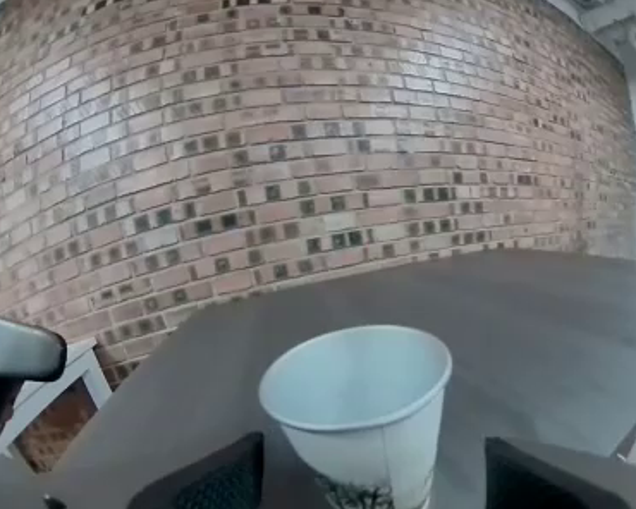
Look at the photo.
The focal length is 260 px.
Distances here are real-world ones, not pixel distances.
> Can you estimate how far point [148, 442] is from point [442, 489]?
roughly 24.7 centimetres
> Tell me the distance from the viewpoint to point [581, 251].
roughly 106.8 centimetres
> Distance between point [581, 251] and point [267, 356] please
roughly 177.9 centimetres
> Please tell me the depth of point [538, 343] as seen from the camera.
roughly 19.4 centimetres
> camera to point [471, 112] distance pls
roughly 90.7 centimetres
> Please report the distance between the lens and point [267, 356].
roughly 32.2 centimetres
